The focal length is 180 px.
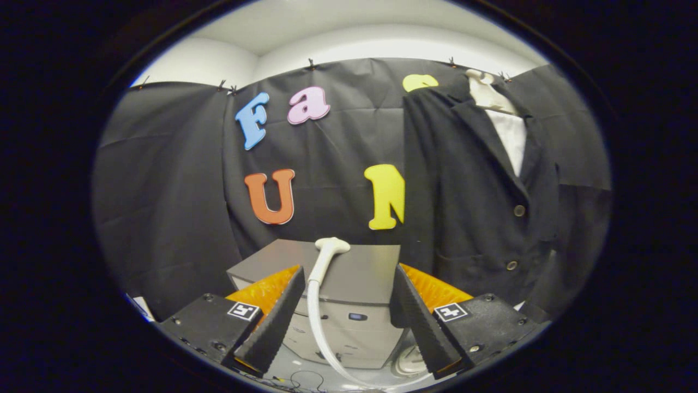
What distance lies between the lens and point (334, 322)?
1.034 ft

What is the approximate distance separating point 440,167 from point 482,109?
0.176 meters

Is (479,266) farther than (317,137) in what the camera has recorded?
No

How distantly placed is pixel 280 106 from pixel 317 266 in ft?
2.710

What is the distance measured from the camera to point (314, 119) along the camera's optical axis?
701 mm

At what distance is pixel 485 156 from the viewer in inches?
8.98

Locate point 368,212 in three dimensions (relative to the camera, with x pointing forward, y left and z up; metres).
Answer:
(0.742, -0.063, -0.061)

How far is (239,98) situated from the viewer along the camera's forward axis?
0.692 meters

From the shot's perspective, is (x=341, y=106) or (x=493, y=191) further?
(x=341, y=106)

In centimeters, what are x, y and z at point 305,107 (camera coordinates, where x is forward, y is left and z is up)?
(69.7, 23.0, 49.4)

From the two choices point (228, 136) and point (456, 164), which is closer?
point (456, 164)

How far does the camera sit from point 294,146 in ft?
2.389

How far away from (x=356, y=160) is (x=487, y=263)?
2.070ft

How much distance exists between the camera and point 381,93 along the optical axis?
2.161 feet

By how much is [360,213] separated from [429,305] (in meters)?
0.671

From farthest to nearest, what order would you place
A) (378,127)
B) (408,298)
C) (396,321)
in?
(378,127) → (396,321) → (408,298)

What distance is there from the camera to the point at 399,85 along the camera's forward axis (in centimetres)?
64.1

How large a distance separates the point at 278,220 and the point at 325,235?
243mm

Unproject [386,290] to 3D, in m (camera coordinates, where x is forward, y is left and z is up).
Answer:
(0.330, -0.072, -0.227)

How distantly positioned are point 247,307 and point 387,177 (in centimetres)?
68.3

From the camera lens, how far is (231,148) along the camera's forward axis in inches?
29.08

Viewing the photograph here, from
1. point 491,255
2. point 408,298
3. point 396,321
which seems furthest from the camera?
point 396,321

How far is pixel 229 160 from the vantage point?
0.745 m
